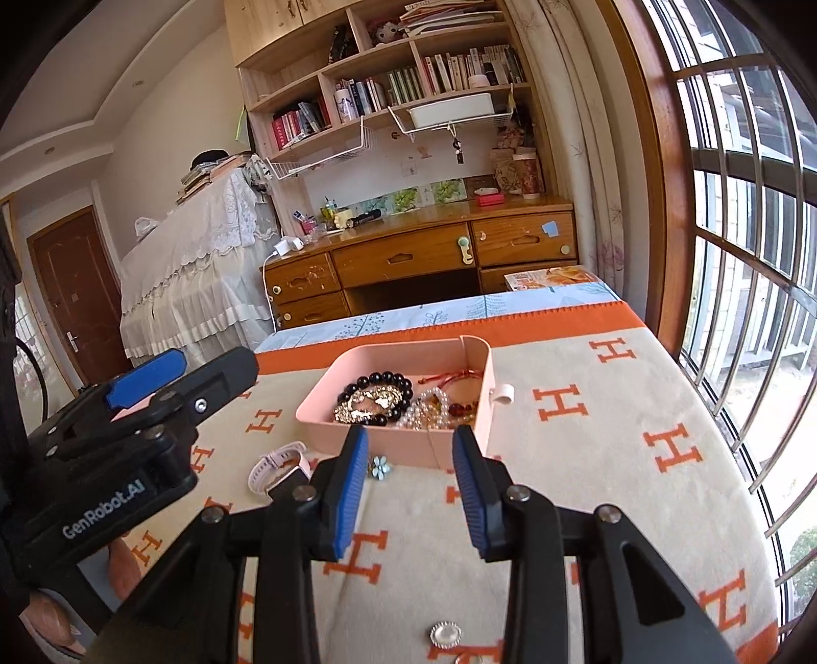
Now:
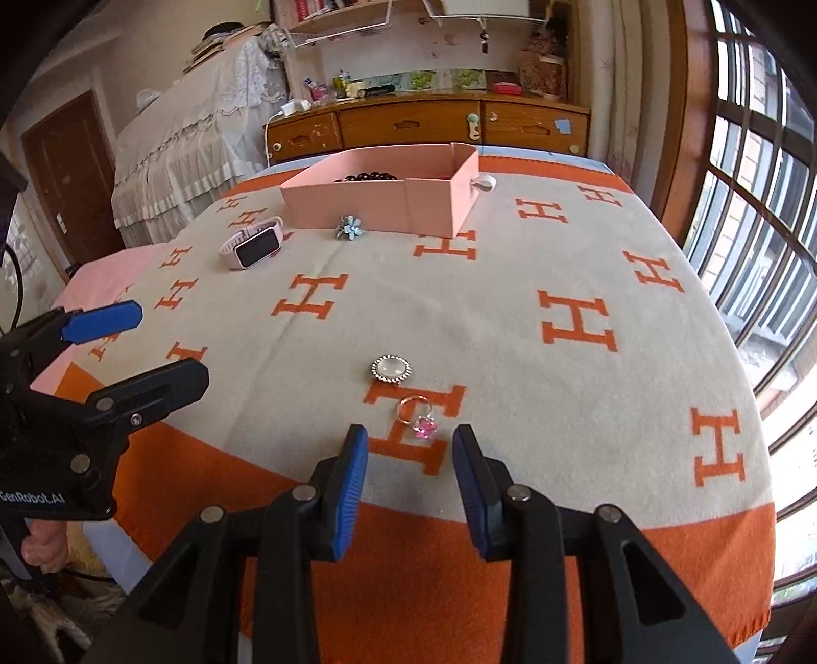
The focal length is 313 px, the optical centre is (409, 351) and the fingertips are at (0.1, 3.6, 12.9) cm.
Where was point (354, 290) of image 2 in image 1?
[397, 551]
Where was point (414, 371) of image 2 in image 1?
[465, 632]
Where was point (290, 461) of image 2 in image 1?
out of view
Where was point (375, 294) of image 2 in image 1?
[418, 555]
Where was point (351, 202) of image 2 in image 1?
[375, 440]
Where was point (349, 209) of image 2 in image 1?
[374, 446]
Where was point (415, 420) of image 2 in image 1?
out of view
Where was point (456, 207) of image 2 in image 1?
[480, 432]
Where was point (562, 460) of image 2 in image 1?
out of view
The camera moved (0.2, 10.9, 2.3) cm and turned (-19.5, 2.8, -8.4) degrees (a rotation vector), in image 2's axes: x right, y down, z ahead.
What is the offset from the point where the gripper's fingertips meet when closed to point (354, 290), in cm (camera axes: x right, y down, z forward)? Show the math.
Same point in image 1: (397, 551)
Lens distortion: too large to triangulate
Depth ~ 20.4 cm
Right of the camera ~ -3.7 cm
Down from the camera ~ -4.1 cm
From the fingertips = (right, down, depth) - fingertips = (-3.7, -4.1, 20.4) - (0.1, 3.6, 12.9) = (-3.8, -7.7, 7.5) cm
If I closed now, would that point be between the fingertips? no
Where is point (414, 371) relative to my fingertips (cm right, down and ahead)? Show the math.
Same point in image 1: (465, 632)
Lens distortion: too large to triangulate
Depth ~ 15.6 cm
Right of the camera = (x - centre x) * depth / focal length = (414 - 409) * 15.6 / 313 = 0.2 cm
Down from the camera = (y - centre y) * depth / focal length = (371 - 351) * 15.6 / 313 = 1.0 cm
From the fingertips = (right, down, depth) - fingertips = (0.2, 1.0, 15.6) - (0.1, 3.6, 12.9) = (0.1, -2.6, 2.7) cm
If I closed now, would that point be between the fingertips? no
